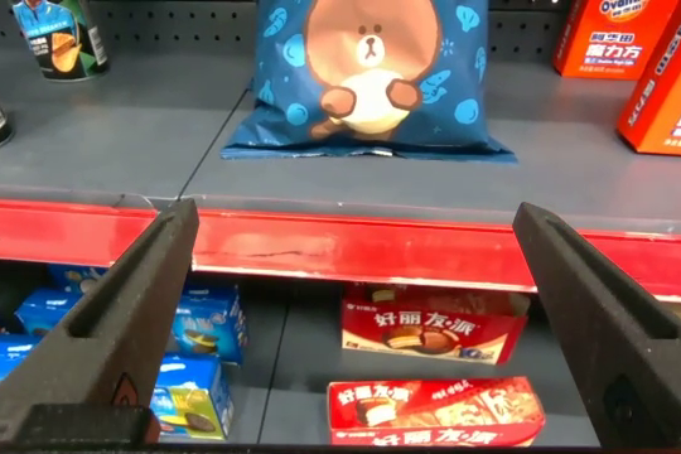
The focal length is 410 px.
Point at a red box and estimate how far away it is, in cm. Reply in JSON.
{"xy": [481, 411], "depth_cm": 47.5}
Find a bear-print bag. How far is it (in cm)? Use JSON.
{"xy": [370, 76], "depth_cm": 27.1}
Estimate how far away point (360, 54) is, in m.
0.268
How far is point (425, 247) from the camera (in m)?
0.257
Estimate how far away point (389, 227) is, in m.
0.254
